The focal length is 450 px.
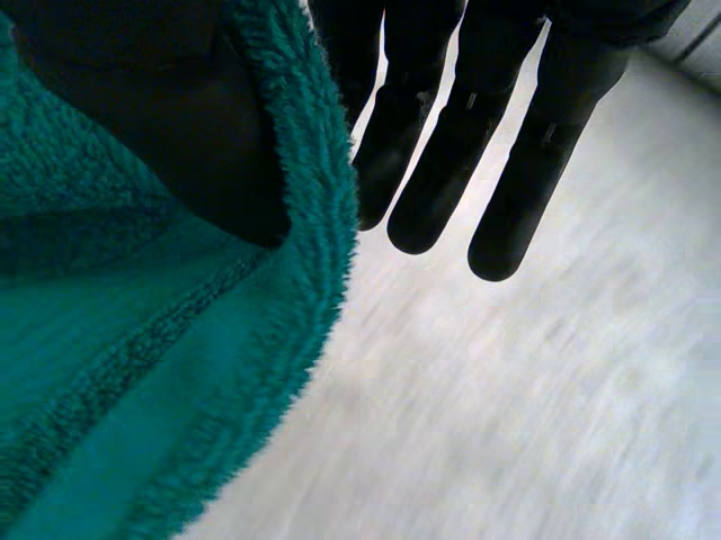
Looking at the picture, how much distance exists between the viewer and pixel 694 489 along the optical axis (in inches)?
21.44

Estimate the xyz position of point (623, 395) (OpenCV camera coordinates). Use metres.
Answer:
(0.352, 0.170, 0.579)

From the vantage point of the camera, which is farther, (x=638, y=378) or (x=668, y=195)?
(x=668, y=195)

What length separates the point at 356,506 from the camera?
0.446m

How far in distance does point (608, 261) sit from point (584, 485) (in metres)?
0.329

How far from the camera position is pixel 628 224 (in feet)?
2.344

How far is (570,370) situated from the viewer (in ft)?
1.892

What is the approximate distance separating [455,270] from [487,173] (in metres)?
0.191

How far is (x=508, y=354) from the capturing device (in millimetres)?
567

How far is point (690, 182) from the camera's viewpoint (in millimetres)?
793

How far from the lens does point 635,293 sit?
25.86 inches

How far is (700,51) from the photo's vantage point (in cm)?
89.7

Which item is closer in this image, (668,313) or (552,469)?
(552,469)

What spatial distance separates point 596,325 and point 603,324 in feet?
0.041

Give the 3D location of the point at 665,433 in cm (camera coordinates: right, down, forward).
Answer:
(40.0, 21.7, 56.9)

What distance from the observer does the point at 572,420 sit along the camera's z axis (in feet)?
1.795

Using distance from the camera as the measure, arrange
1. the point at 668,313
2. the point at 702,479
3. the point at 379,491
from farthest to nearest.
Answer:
the point at 668,313 > the point at 702,479 > the point at 379,491

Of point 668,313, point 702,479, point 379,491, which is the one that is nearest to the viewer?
point 379,491

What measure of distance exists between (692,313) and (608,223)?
17.9 centimetres

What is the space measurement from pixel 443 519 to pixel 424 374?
0.500 ft

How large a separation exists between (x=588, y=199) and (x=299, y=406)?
564 millimetres

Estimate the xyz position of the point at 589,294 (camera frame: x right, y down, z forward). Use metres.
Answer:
(0.337, 0.040, 0.638)

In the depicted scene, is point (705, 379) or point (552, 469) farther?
point (705, 379)
